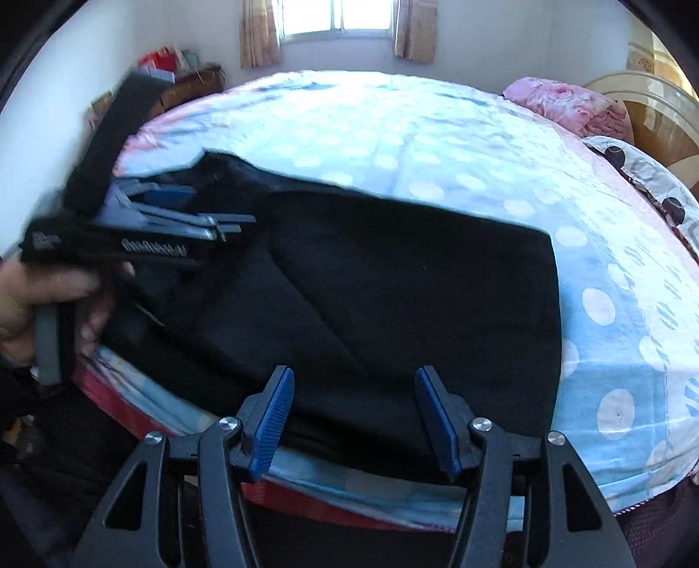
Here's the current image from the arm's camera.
- Order the spot at <327, 160> and the spot at <358, 296> by distance to the camera: which is closest?
- The spot at <358, 296>.
- Which is closer to the camera if you compare the spot at <489, 428> and the spot at <490, 162>?
- The spot at <489, 428> sits closer.
- Please report the distance between the lens and the spot at <371, 206>.
- The spot at <371, 206> sits about 18 cm away.
- Please tell me whether the spot at <255, 244> or the spot at <467, 323> is farther from the camera.
- The farther one is the spot at <255, 244>.
